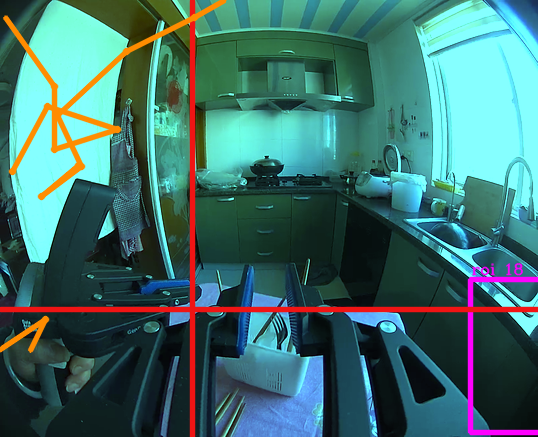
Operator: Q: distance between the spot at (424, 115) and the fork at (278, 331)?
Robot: 5 feet
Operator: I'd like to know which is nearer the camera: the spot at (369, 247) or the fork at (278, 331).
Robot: The fork at (278, 331)
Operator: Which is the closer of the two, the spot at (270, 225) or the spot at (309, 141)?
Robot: The spot at (270, 225)
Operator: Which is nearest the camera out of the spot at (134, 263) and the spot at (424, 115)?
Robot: The spot at (424, 115)
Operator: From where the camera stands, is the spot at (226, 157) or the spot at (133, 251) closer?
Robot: The spot at (133, 251)
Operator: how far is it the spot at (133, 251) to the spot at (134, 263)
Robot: 3 feet
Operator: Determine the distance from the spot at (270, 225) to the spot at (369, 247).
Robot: 3 feet
